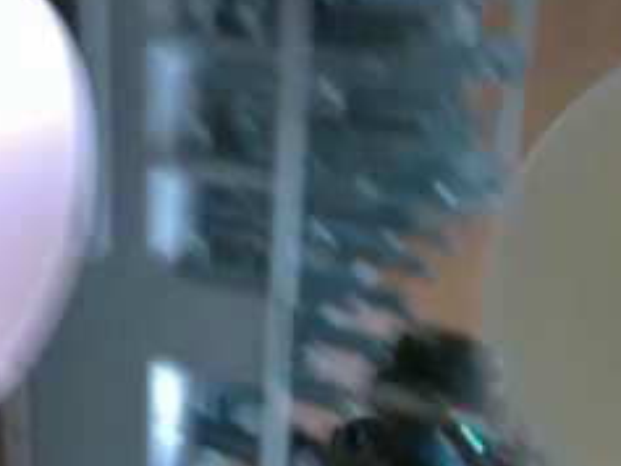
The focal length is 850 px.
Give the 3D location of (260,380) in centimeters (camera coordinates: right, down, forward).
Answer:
(-1.7, 4.7, 28.0)

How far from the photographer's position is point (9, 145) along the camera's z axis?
0.228 meters

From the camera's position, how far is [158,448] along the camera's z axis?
1.005 ft

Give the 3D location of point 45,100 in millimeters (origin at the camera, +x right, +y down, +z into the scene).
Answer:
(-73, -36, 223)

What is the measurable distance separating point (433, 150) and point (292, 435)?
13.23 inches

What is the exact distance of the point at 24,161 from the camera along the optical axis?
0.755 feet

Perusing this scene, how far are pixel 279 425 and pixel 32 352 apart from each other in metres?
0.095

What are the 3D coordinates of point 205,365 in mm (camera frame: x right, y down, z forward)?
(-36, 44, 285)

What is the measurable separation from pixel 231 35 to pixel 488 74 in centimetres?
46.0

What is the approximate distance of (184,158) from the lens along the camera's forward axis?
0.857ft

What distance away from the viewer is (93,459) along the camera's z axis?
31.7 centimetres

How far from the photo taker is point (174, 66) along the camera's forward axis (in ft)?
0.820

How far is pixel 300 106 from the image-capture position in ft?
0.793

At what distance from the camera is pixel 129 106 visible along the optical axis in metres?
0.258

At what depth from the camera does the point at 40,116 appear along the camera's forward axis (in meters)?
0.225

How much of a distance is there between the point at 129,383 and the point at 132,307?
0.030 meters

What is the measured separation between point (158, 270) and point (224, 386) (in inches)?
1.76
